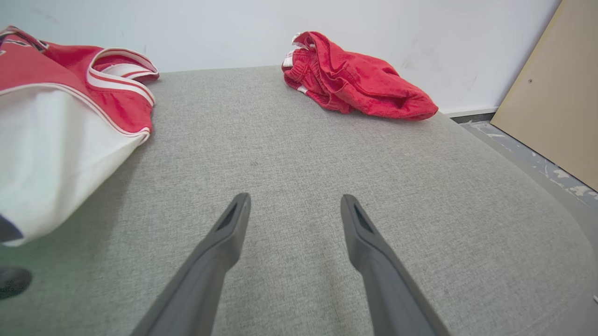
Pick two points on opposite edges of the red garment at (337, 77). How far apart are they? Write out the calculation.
Actual size ≈ 20.5 cm
Opposite edges: (287, 55), (430, 117)
Apparent size = √((430 − 287)² + (117 − 55)²) = 156 px
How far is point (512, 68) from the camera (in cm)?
93.1
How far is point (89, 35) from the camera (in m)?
0.460
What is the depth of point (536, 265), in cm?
16.2
